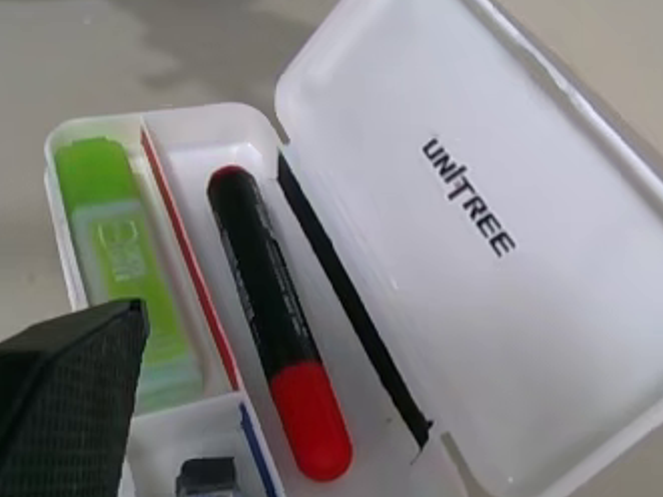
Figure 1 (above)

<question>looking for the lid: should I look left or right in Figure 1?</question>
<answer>right</answer>
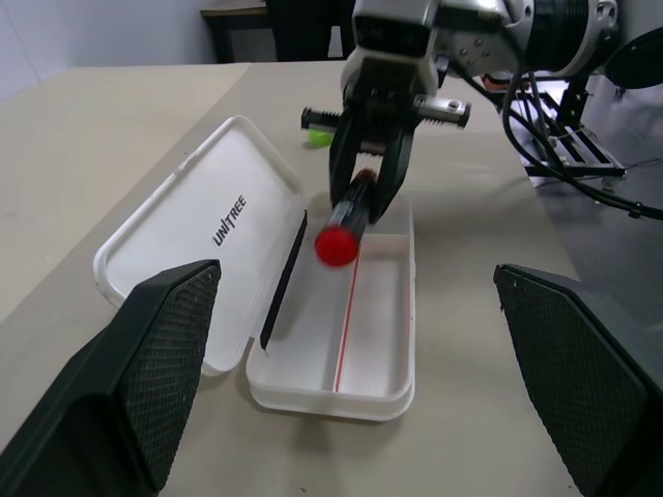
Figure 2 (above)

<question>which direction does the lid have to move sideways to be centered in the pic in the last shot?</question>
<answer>right</answer>
